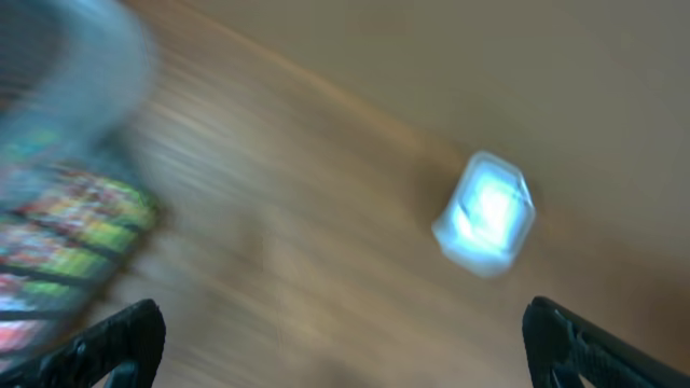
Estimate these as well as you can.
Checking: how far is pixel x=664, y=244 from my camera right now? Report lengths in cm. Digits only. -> 56.2
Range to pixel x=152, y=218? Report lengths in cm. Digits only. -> 46.8
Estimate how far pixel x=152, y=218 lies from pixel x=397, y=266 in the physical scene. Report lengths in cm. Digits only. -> 34.8
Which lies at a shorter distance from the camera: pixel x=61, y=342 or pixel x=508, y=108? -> pixel x=61, y=342
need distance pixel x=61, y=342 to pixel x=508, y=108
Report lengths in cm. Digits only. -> 62.4
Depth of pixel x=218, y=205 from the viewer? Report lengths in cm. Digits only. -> 49.6
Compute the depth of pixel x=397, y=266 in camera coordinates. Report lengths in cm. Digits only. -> 51.9
